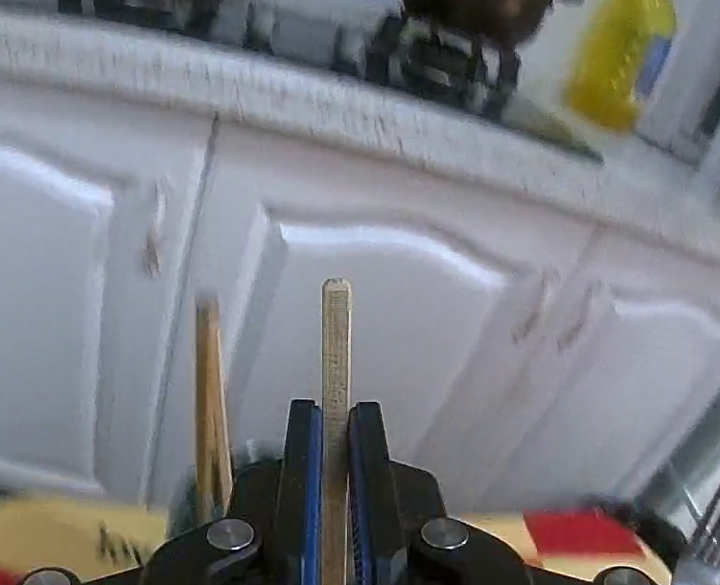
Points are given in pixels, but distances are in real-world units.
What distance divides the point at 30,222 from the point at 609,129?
99.1cm

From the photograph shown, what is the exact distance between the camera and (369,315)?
68.3 cm

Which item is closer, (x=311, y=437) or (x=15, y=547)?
(x=311, y=437)

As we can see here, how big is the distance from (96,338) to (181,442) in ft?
0.672

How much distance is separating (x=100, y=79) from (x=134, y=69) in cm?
3.3

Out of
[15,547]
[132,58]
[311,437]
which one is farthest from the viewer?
[132,58]

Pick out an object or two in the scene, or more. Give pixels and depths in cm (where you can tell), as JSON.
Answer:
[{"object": "yellow oil bottle", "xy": [621, 53], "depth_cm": 97.6}, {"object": "pale chopstick", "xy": [336, 384], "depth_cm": 11.6}, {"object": "fork", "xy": [708, 532]}]

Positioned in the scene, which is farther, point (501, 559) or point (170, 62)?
point (170, 62)

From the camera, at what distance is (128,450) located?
0.763 metres

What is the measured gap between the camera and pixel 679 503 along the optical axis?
0.986 metres

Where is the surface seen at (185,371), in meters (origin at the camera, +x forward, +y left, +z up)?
(0.694, 0.212, -0.097)

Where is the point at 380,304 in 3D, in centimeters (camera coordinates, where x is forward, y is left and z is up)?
(67.7, -2.3, -1.4)

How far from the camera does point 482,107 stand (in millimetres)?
679

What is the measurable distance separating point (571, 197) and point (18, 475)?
0.858 metres

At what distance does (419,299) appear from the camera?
0.681 metres

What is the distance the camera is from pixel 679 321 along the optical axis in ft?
2.551

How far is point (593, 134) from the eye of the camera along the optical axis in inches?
35.15

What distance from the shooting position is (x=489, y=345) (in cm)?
73.9
